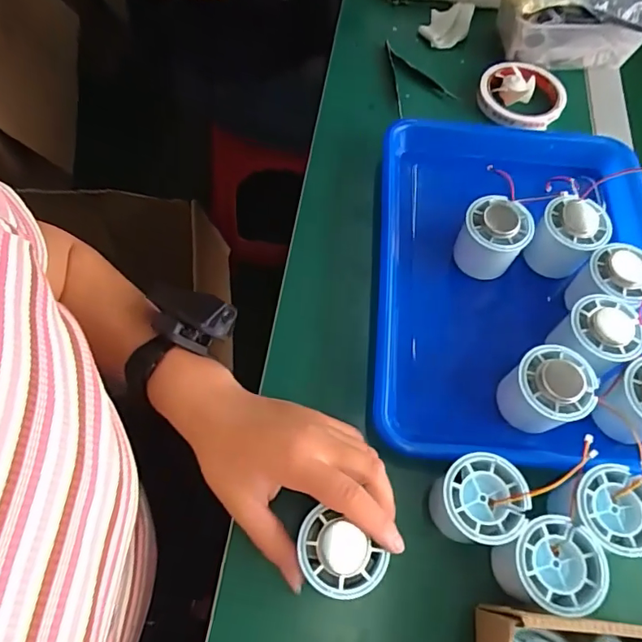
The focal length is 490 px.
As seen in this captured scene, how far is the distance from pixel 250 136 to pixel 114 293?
64.9 centimetres

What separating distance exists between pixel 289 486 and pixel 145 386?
0.130 m

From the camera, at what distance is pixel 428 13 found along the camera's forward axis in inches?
23.55

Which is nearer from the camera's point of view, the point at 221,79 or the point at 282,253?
the point at 221,79

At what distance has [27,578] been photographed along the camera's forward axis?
0.214m

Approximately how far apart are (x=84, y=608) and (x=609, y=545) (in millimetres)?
301

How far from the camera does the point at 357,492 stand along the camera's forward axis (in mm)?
295

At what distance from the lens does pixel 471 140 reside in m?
0.493

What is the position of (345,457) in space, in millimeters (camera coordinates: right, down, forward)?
(16, 87, 314)

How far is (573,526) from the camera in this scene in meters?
0.312

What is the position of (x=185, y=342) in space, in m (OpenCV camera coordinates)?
(-0.100, 0.016, 0.364)

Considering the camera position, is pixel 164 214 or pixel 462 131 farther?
pixel 164 214

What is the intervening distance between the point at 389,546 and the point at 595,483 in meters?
0.149

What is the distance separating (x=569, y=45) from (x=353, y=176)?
295 millimetres

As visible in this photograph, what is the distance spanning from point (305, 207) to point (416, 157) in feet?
1.086

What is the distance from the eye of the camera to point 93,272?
1.406 feet

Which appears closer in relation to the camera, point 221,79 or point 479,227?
point 479,227

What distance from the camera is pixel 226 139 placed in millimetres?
1020

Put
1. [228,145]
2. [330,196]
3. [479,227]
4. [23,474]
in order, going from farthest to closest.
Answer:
[228,145] > [330,196] > [479,227] > [23,474]

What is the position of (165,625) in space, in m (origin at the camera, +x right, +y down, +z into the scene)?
(-0.153, 0.300, 0.486)

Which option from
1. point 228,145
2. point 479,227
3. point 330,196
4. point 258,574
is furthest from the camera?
point 228,145

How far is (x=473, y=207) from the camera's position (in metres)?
0.410

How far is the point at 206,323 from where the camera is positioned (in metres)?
0.351
